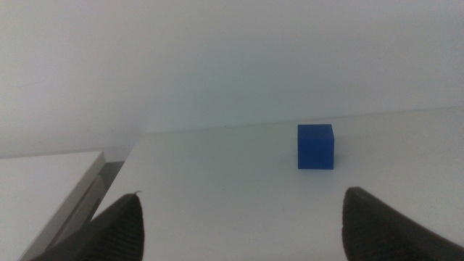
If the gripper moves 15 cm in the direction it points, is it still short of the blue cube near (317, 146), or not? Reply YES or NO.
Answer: YES.
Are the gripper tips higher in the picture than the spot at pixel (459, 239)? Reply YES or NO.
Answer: YES.
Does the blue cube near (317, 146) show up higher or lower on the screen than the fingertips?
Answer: Higher.
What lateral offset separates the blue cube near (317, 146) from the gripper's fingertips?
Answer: Right: 11.8 cm.
